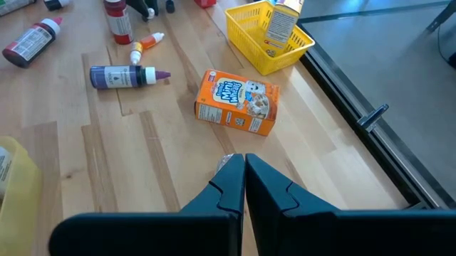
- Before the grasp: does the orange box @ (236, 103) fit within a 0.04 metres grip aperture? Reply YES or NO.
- NO.
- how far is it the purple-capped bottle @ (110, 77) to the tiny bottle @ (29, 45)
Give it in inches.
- Approximately 5.7 inches.
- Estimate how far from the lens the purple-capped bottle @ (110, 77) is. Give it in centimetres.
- Approximately 35.4 centimetres.
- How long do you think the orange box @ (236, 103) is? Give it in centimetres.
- Approximately 11.9 centimetres.
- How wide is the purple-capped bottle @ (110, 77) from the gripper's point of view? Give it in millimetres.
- Approximately 33 millimetres.
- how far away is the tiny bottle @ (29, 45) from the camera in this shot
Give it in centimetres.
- Approximately 36.5 centimetres.
